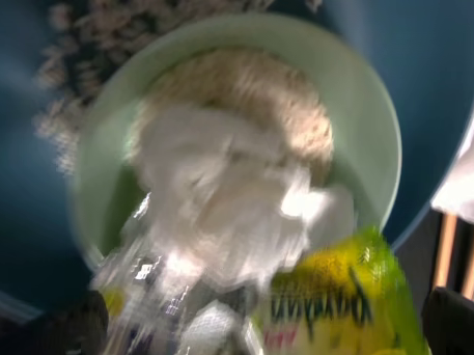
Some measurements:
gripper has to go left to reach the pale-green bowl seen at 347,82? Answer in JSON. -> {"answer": false}
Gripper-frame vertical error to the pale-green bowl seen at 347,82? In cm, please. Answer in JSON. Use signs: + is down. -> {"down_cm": -5.2}
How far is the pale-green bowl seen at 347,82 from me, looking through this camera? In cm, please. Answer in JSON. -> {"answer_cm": 12.6}
